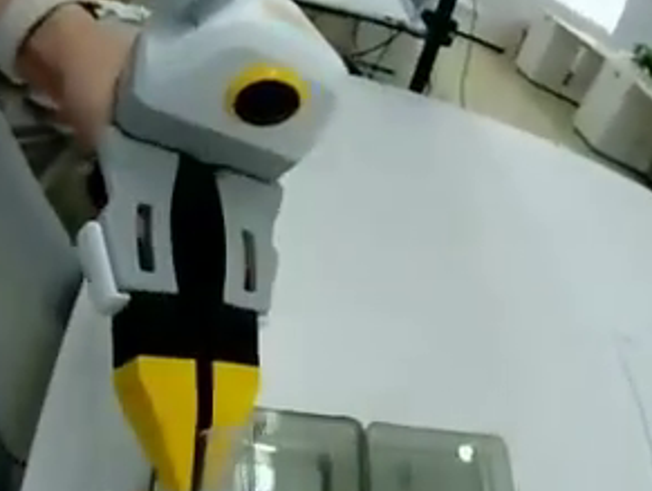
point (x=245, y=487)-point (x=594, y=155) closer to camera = Point (x=245, y=487)
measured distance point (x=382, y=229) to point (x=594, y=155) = 348.6 cm
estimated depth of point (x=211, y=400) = 14.8 cm
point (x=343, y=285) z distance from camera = 40.3 cm
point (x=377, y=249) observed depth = 45.0 cm
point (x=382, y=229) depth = 47.6 cm
